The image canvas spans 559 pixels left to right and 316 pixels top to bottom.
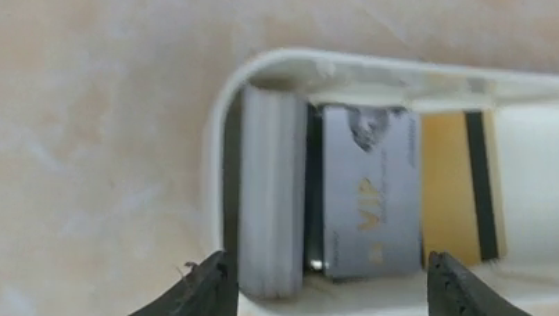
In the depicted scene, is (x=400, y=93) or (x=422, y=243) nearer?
(x=400, y=93)

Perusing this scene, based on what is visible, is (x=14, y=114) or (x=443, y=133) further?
(x=443, y=133)

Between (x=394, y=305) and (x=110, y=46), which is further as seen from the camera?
(x=110, y=46)

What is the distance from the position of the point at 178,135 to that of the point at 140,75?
0.107 ft

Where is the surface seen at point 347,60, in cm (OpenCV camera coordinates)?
(2.7, -3.8, 23.7)

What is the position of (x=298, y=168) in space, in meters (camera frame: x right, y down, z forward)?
(0.009, 0.005, 0.249)

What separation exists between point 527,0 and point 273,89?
0.184 m

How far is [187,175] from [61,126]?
2.37 inches

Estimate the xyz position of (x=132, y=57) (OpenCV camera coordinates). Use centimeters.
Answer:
(-6.8, -4.7, 29.1)

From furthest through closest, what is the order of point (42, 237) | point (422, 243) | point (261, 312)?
point (422, 243), point (42, 237), point (261, 312)

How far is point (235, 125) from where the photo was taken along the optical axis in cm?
24.7

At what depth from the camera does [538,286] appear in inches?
11.10

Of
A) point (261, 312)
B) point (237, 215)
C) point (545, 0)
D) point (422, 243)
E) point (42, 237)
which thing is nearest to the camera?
point (261, 312)

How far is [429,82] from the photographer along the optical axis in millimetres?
272

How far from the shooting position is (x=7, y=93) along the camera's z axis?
277 millimetres

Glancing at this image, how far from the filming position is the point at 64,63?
11.16 inches

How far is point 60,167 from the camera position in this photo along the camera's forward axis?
11.02 inches

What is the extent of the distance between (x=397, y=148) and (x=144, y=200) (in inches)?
5.08

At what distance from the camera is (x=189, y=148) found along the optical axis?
0.966 feet

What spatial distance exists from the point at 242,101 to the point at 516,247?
0.189 m

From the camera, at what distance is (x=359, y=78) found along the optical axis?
0.262 metres

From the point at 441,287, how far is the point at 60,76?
0.211 m

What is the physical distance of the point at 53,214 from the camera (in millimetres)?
278
